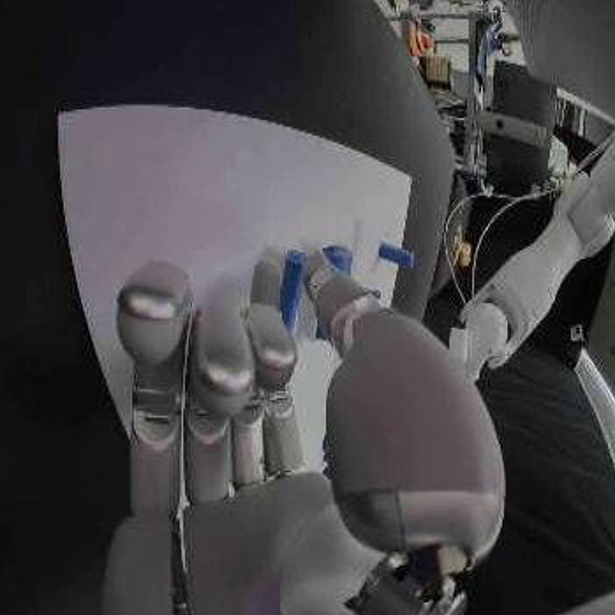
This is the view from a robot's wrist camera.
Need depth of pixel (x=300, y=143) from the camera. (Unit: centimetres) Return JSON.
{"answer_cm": 15.7}
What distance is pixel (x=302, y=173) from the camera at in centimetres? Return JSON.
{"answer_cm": 16.5}
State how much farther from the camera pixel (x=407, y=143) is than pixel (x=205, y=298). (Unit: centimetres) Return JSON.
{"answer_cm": 16.6}
